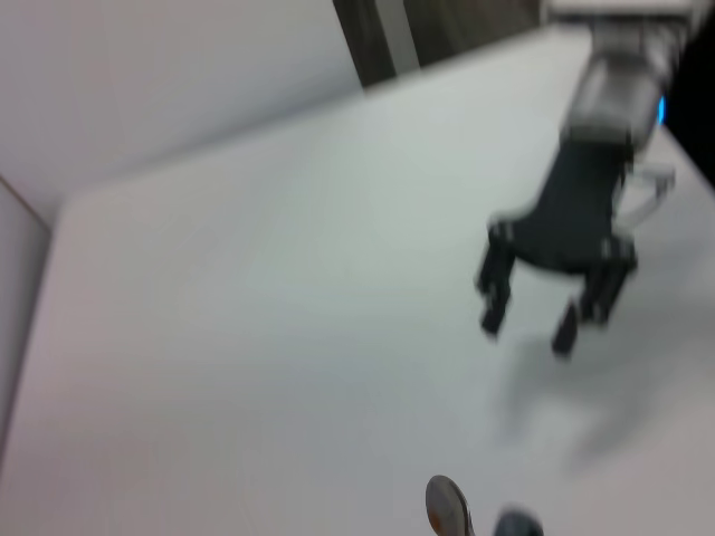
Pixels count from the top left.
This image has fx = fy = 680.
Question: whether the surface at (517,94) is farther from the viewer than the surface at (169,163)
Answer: no

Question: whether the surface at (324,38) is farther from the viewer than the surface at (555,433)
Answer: yes

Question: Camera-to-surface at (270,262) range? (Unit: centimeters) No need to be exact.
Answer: 60

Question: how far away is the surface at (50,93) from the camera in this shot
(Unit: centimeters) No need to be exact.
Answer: 66

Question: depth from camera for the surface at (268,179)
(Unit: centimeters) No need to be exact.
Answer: 67

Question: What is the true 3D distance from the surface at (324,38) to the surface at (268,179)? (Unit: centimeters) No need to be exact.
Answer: 16

